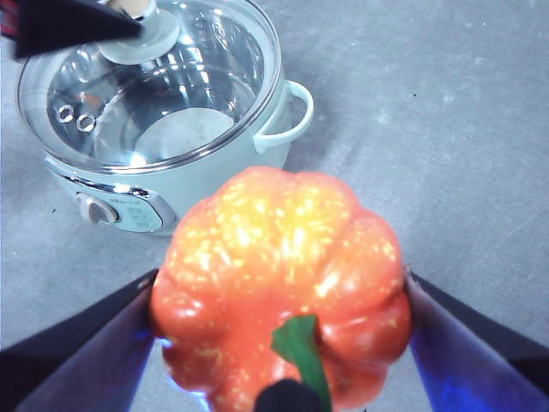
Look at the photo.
distance the spot at <192, 223> and the spot at <232, 80>
[millimeters]
Answer: I'd say 377 mm.
quick q: the spot at <192, 223> under 40 mm from the cam? True or false?
Answer: False
How far is the spot at <57, 221> located from the spot at <71, 185>? [millimeters]
Answer: Close to 134 mm.
Figure out whether the spot at <520, 55> or the spot at <57, 221> is nearer the camera.
Answer: Pretty sure it's the spot at <57, 221>.
